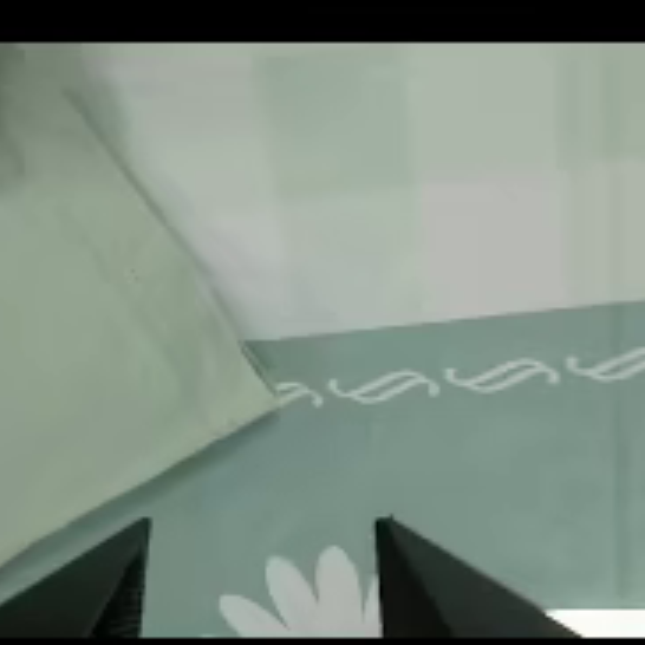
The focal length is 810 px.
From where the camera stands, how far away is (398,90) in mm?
238

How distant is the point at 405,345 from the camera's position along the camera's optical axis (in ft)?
0.838

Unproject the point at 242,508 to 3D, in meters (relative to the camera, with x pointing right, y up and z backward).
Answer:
(-0.027, -0.064, -0.272)

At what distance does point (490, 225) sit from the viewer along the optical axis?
0.811 feet

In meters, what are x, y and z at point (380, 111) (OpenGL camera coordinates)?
(0.016, 0.060, -0.240)

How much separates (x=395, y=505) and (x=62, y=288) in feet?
0.424

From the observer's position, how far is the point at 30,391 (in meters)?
0.264

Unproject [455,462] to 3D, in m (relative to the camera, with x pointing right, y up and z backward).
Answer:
(0.043, -0.045, -0.264)

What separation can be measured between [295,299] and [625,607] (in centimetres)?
15.3

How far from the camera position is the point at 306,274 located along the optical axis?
251 mm

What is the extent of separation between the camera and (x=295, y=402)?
0.262m

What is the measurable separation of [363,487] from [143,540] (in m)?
0.107

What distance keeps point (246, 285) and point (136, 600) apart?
110mm

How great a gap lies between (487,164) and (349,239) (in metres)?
0.044

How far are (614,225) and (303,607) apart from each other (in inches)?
6.37

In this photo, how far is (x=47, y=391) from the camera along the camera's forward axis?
0.264 meters

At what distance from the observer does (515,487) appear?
0.267 m

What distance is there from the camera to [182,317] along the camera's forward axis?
0.839ft
